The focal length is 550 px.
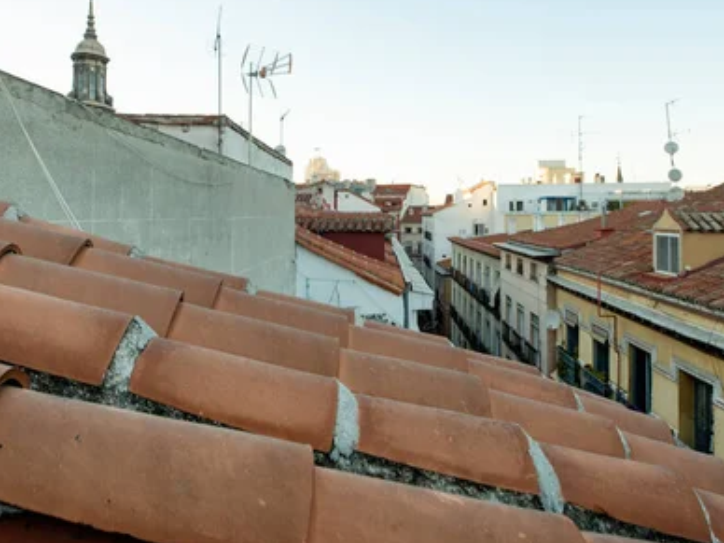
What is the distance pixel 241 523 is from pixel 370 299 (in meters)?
10.4

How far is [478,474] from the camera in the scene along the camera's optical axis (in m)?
1.57

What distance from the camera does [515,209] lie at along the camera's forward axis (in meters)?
41.4

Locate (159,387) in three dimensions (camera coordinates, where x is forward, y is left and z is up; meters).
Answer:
(1.44, 0.53, -0.30)

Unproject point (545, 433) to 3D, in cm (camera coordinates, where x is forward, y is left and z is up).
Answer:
(226, -72, -64)

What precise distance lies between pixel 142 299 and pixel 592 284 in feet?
41.4

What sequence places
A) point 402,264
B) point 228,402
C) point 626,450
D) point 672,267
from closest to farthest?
point 228,402
point 626,450
point 672,267
point 402,264

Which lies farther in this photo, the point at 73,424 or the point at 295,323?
the point at 295,323

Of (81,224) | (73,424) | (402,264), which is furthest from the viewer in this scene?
(402,264)

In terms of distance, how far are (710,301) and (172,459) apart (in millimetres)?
9074

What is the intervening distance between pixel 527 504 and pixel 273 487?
2.63 ft

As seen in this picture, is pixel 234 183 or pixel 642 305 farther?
pixel 642 305

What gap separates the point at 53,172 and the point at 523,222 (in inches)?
1127

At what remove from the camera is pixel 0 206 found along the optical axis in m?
2.62

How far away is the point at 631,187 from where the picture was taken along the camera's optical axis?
4414 cm

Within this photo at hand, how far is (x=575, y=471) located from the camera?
5.89 feet

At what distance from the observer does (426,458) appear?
5.12 feet

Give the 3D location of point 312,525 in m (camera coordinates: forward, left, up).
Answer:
(1.09, 0.10, -0.49)

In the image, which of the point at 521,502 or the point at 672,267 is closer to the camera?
the point at 521,502

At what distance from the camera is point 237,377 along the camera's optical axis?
153cm

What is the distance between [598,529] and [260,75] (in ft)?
40.3

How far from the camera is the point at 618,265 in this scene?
41.1 ft

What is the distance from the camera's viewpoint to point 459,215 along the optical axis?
144 feet
